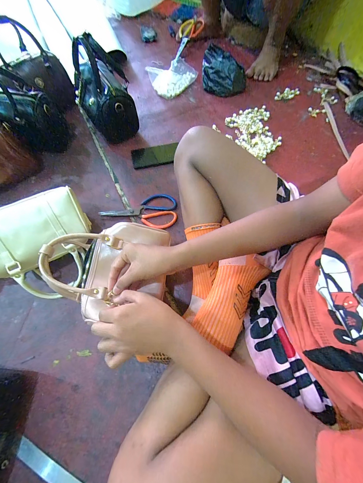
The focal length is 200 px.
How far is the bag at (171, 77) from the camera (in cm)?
76.2
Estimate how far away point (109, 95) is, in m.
0.523
